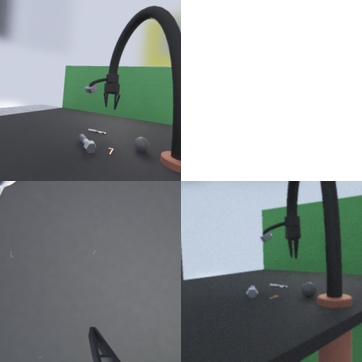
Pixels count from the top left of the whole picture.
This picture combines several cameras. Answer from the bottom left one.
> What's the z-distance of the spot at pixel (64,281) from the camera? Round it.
Estimated at 24 centimetres.
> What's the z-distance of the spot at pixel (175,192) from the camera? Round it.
Estimated at 20 centimetres.
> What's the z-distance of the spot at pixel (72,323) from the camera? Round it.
Estimated at 28 centimetres.
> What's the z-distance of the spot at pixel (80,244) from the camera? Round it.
Estimated at 21 centimetres.
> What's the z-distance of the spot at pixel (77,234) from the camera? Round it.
Estimated at 20 centimetres.
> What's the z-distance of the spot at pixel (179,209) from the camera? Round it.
Estimated at 21 centimetres.
